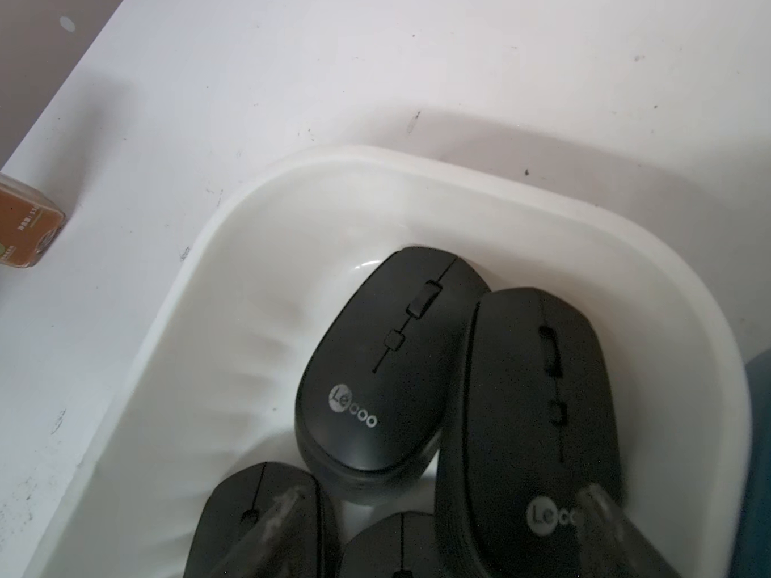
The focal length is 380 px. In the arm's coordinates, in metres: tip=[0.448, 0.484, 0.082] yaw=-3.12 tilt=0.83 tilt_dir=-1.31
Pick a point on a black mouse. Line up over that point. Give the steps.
Black mouse: pixel (373, 392)
Spot straight below the gripper: (457, 499)
Error right in the image ≈ -0.034 m
Error up in the image ≈ 0.029 m
Image right, in the arm's axes = (cos(yaw), sin(yaw)) = (cos(-3.12), sin(-3.12)) = (-1.000, -0.022)
Image up, in the arm's axes = (-sin(yaw), cos(yaw)) = (0.022, -1.000)
Move = error right · image right + error up · image up = -0.034 · (-1.000, -0.022) + 0.029 · (0.022, -1.000) = (0.035, -0.028) m
Goal = tip + move = (0.448, 0.484) + (0.035, -0.028) = (0.483, 0.456) m
Length of the move = √(0.035² + (-0.028)²) = 0.045 m
Lined up before moving (within 0.02 m)? 0.045 ≥ 0.02, so no
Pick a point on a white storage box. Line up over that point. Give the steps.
White storage box: pixel (294, 244)
Spot straight below the gripper: (457, 499)
Error right in the image ≈ -0.065 m
Error up in the image ≈ 0.081 m
Image right, in the arm's axes = (cos(yaw), sin(yaw)) = (cos(-3.12), sin(-3.12)) = (-1.000, -0.022)
Image up, in the arm's axes = (-sin(yaw), cos(yaw)) = (0.022, -1.000)
Move = error right · image right + error up · image up = -0.065 · (-1.000, -0.022) + 0.081 · (0.022, -1.000) = (0.067, -0.080) m
Goal = tip + move = (0.448, 0.484) + (0.067, -0.080) = (0.515, 0.404) m
Length of the move = √(0.067² + (-0.080)²) = 0.104 m
Lined up before moving (within 0.02 m)? 0.104 ≥ 0.02, so no
